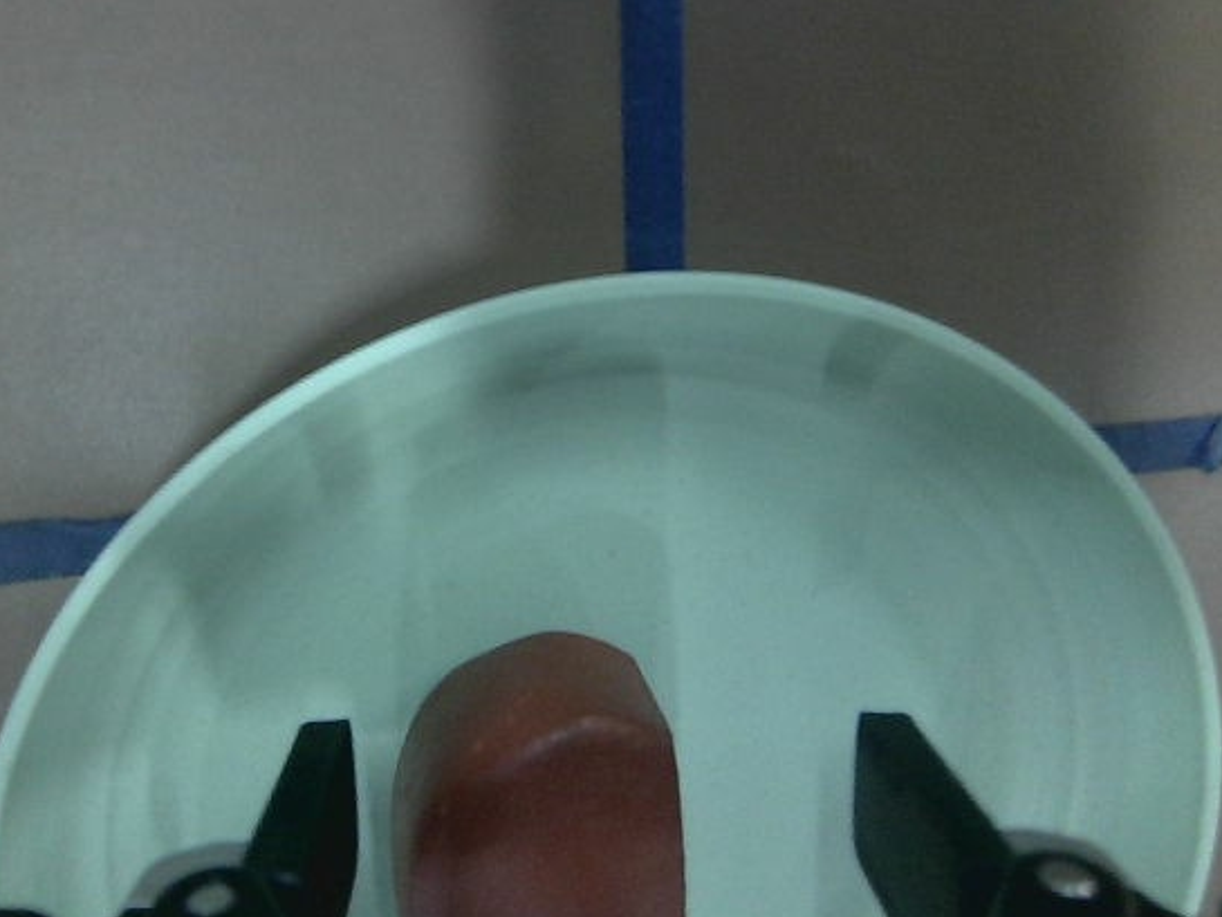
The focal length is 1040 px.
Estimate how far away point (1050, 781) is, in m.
0.182
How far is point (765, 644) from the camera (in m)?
0.181
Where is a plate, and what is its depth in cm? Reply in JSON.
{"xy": [803, 503], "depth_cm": 17.5}
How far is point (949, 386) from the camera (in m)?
0.163
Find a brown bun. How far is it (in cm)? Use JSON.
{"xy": [541, 794], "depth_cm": 14.0}
